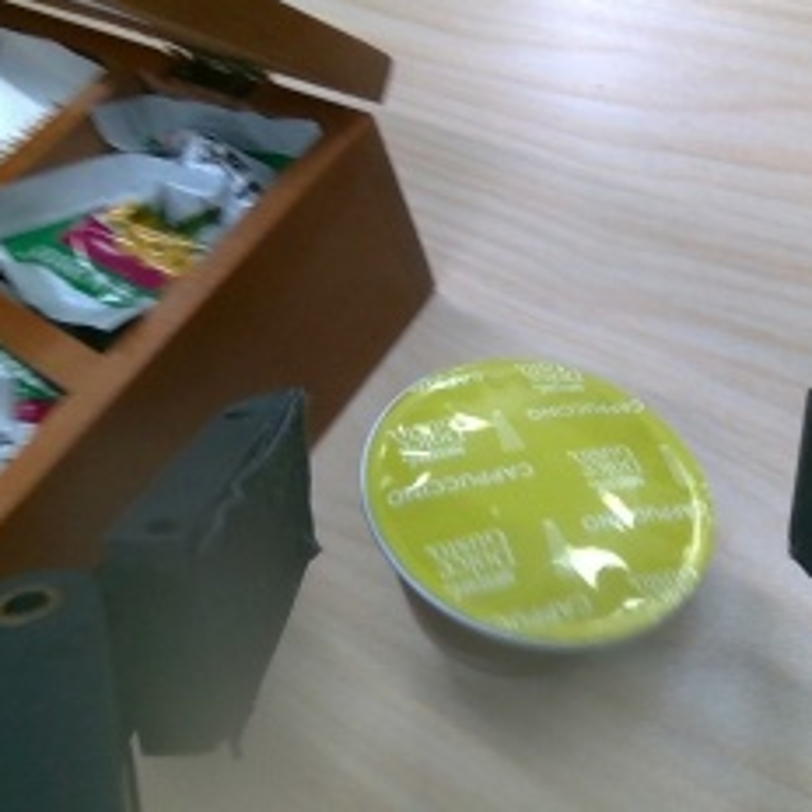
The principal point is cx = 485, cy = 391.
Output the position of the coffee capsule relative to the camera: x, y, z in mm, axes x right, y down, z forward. (7, 14, 98)
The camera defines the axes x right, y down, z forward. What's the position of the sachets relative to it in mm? (-72, -33, 143)
